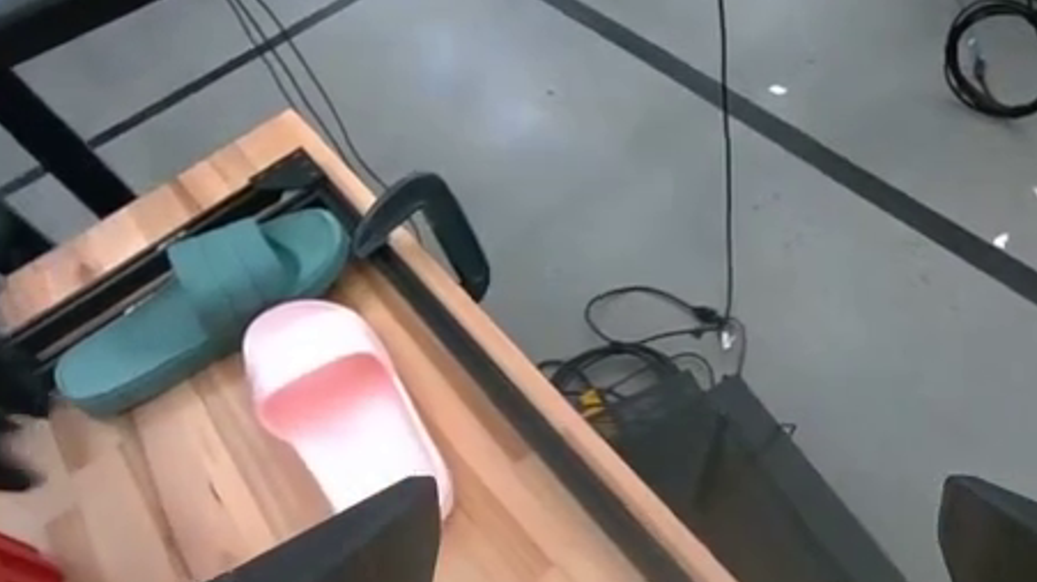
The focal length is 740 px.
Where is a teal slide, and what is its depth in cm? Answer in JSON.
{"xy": [251, 265], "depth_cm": 59.7}
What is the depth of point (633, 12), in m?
2.254
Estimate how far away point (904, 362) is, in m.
1.455
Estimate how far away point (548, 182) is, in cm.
190.6
